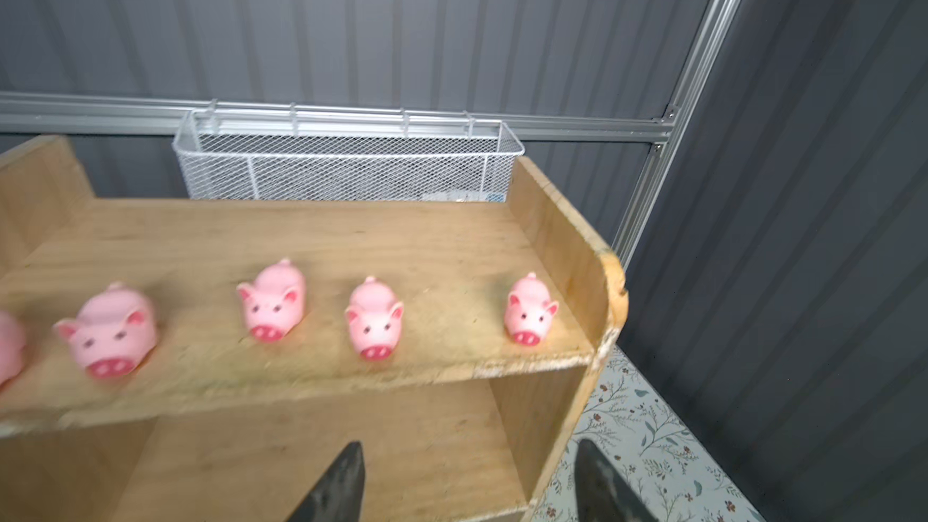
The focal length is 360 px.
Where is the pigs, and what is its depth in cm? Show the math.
Pixel: (112, 334)
Edges: (90, 298), (137, 367)
Apparent size = √((137 - 90)² + (367 - 298)²) = 83 px
Actual size ≈ 4.2 cm
Depth = focal length × actual size / apparent size = 360 × 4.2 / 83 = 18.2 cm
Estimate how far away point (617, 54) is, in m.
0.589
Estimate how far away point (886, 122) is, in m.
0.444
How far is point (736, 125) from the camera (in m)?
0.606
